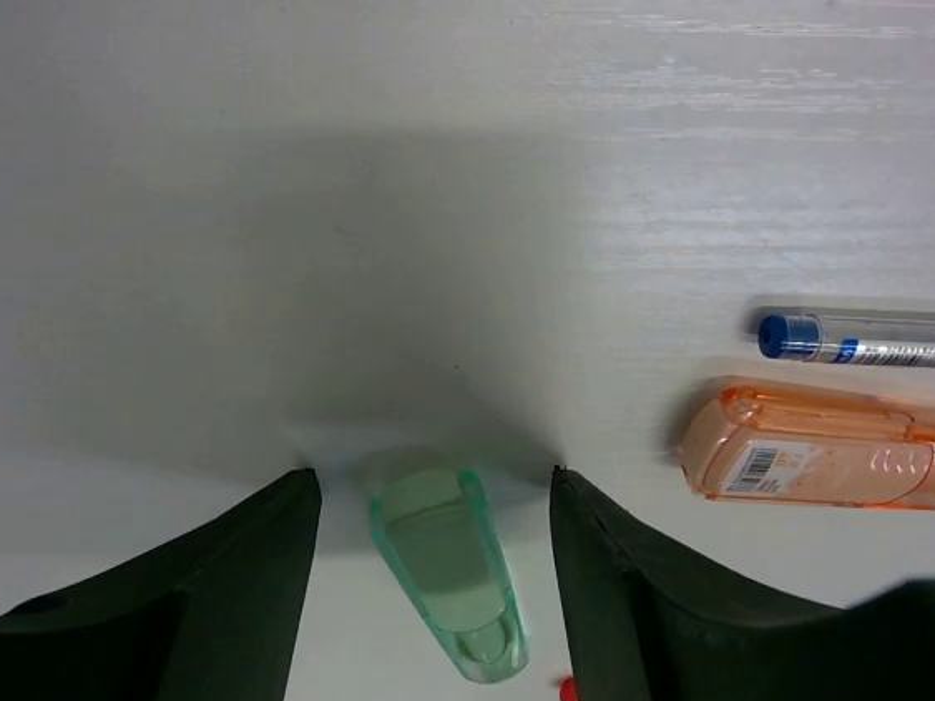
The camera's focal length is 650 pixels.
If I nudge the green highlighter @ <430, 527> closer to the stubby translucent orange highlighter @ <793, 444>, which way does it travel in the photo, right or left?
right
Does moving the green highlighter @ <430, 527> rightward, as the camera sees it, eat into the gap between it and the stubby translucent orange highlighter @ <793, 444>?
yes
